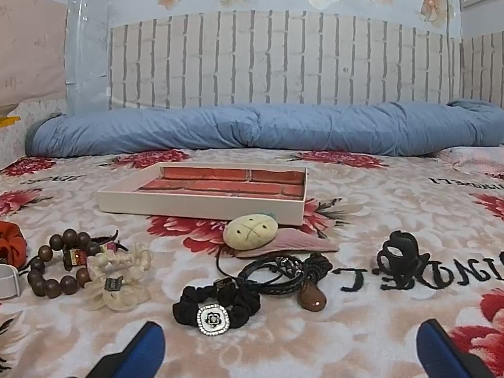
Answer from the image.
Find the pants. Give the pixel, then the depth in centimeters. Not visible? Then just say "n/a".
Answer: n/a
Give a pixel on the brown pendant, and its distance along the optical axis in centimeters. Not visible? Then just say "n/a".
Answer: (312, 298), 25.9 cm
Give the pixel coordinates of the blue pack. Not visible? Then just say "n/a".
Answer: n/a
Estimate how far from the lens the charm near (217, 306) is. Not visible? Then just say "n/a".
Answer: 21.5 cm
